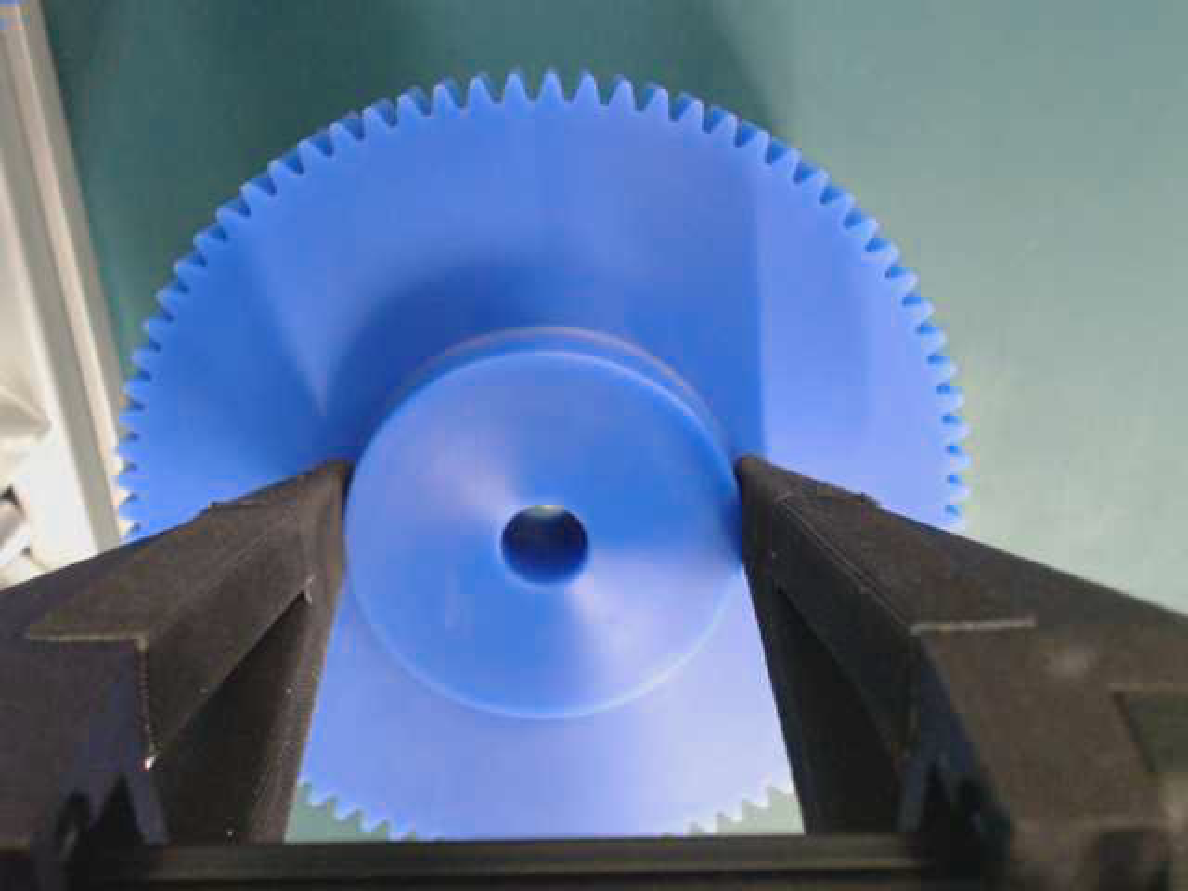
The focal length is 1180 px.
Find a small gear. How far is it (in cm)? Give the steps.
Position in the image: (539, 539)
Endpoints: (337, 123), (780, 787)
Size in the image = sqrt((780 - 337)**2 + (787 - 123)**2) = 798 px
Physical size ~ 11.9 cm
Depth = focal length * physical size / size in the image = 1180 * 11.9 / 798 = 17.6 cm
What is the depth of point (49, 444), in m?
0.212
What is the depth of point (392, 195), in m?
0.164
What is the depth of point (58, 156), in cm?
20.7
